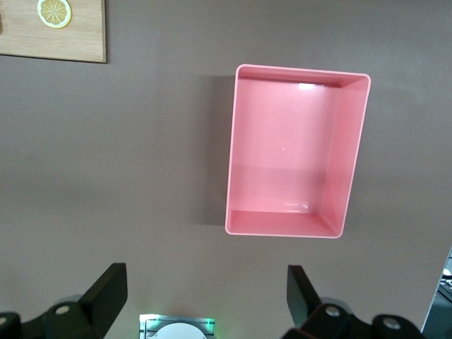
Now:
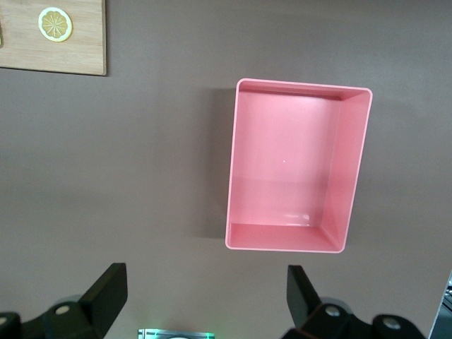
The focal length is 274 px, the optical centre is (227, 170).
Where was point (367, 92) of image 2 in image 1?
[366, 78]
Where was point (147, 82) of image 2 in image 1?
[147, 69]
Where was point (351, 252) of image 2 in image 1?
[348, 238]
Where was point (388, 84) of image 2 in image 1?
[386, 71]
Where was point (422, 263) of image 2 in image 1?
[419, 250]
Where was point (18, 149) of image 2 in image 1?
[19, 137]
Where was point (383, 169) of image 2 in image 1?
[381, 156]
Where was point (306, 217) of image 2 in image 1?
[305, 204]
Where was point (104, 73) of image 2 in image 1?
[103, 60]
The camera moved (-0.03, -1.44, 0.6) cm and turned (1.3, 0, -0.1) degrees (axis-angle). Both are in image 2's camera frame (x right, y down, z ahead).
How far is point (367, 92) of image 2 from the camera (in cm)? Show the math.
Same point in image 1: (366, 78)
Lens distortion: small
Without the rotation = (366, 78) rotated by (-1.3, 0, 0.1) degrees = (365, 85)
Shift in y = 85 − 92 = -7 px, too small to triangulate
Depth by eye ≈ 47.8 cm
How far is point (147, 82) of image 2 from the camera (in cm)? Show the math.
Same point in image 1: (147, 69)
Lens distortion: small
Without the rotation = (147, 69) rotated by (-1.3, 0, 0.1) degrees = (148, 76)
Shift in y = 76 − 82 = -6 px, too small to triangulate
Depth by eye ≈ 55.1 cm
